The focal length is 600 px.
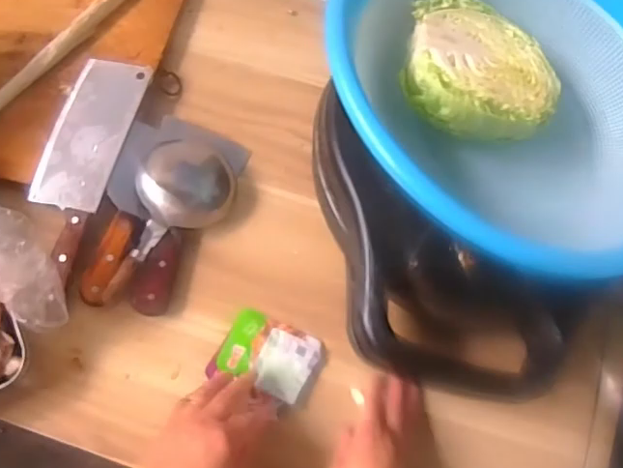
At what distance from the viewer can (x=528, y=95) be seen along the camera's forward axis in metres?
0.460

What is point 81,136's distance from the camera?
0.575m

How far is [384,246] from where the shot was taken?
52.0cm

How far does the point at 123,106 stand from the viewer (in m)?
0.592

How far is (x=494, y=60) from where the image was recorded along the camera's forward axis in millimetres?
468

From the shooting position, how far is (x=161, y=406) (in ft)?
1.696

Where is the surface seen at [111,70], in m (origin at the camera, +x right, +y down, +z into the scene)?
(-0.211, -0.183, 0.606)

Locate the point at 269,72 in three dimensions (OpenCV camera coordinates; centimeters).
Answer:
(-4.5, -18.7, 67.1)

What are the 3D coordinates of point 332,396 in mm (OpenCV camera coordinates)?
(21, 153, 549)

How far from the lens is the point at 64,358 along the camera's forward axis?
523 mm

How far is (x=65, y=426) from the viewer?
49.9 centimetres

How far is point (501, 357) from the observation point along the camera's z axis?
20.70 inches
